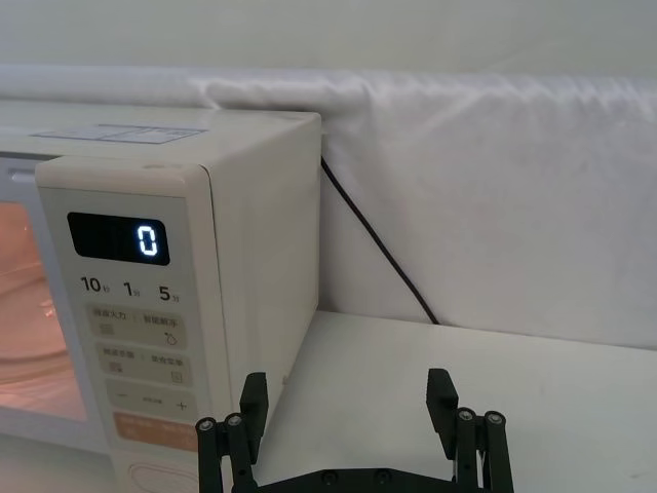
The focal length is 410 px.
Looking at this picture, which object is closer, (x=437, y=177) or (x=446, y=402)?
(x=446, y=402)

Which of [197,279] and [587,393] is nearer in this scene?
[197,279]

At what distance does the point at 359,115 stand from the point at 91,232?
0.30m

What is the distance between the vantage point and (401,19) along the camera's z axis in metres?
0.49

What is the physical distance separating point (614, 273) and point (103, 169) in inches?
19.75

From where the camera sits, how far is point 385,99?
41.7 centimetres

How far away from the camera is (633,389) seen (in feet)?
1.37

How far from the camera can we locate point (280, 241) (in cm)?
32.7

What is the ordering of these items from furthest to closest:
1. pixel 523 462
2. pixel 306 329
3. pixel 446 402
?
pixel 306 329 → pixel 523 462 → pixel 446 402

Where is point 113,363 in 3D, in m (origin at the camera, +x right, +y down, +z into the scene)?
(-0.127, 0.064, 0.233)

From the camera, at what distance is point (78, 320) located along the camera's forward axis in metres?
0.23

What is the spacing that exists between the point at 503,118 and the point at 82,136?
1.210 ft

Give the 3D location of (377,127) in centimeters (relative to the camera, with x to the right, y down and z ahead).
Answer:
(4.9, -13.3, 43.0)

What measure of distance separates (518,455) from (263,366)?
233 mm

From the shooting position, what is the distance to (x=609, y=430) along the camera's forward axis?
0.37m

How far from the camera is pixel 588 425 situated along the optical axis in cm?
37.6

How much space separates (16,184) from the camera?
196 mm

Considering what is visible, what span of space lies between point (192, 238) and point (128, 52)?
518mm

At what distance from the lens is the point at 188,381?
0.746 feet

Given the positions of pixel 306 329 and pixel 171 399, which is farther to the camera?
pixel 306 329

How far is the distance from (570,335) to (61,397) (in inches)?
21.20

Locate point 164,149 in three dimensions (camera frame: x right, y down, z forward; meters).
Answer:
(-0.093, -0.058, 0.224)

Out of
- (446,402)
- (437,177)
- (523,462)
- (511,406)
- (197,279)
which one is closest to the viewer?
(446,402)
